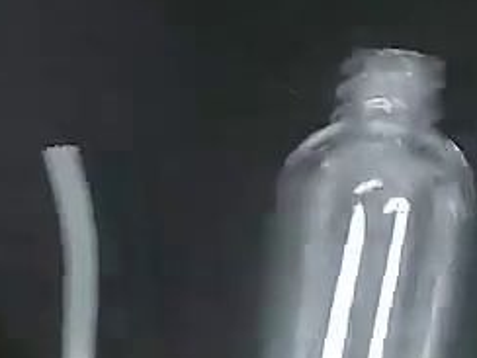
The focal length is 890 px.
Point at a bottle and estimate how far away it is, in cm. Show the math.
Position in the image: (374, 194)
Edge pixels: (267, 298), (451, 321)
Size in the image = √((451 - 267)² + (321 - 298)²) = 185 px
Real size ≈ 4.9 cm
Distance = focal length · real size / size in the image = 890 · 4.9 / 185 = 23.6 cm
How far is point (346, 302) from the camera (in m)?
0.229
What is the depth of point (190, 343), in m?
0.230
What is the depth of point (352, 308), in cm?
22.9
